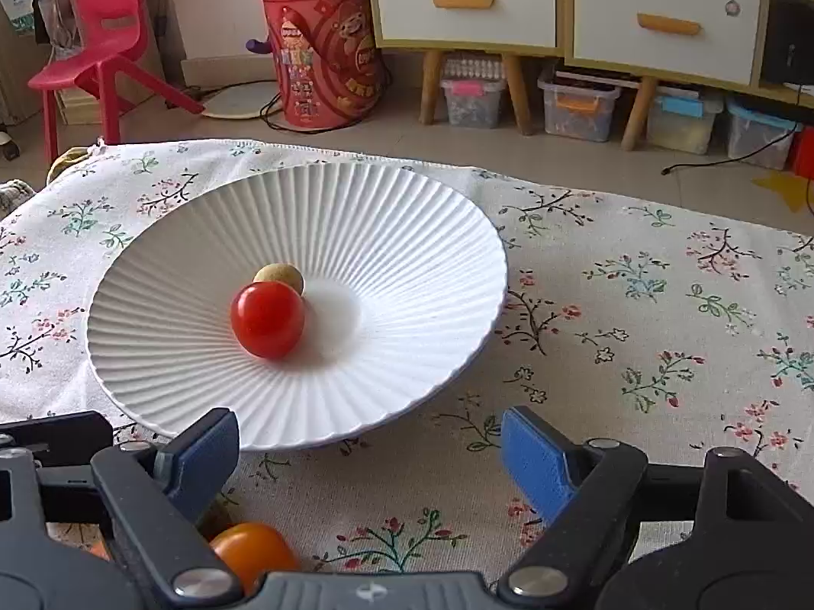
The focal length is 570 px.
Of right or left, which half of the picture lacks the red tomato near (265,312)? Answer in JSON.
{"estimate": "right"}
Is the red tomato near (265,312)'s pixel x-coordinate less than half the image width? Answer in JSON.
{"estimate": "yes"}
